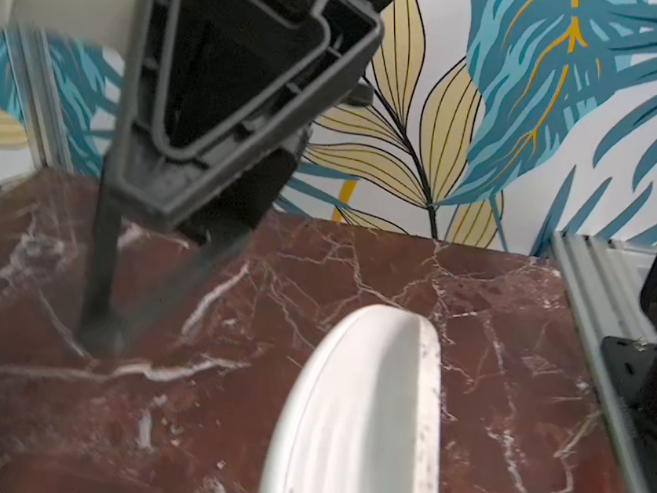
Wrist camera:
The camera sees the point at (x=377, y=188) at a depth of 73.3 centimetres.
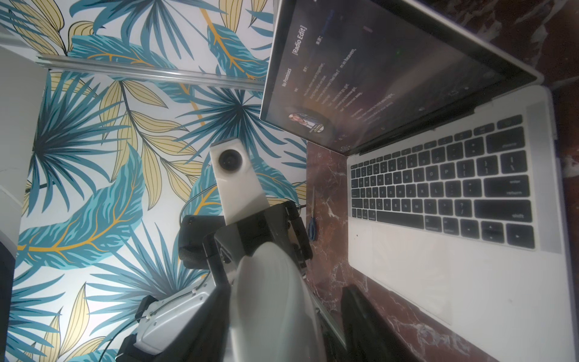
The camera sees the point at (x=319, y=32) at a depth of 18.1 centimetres.
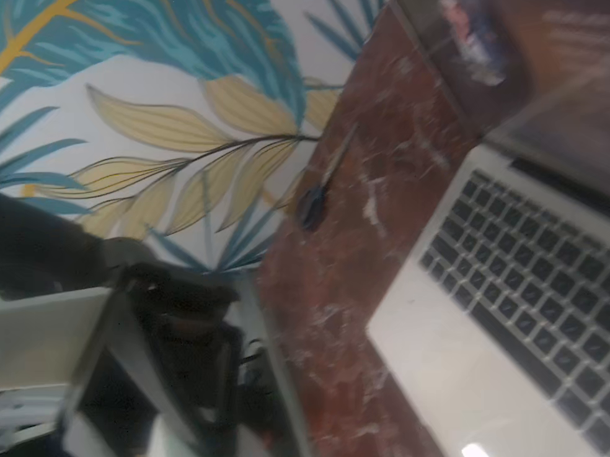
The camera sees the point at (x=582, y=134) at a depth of 23.3 centimetres.
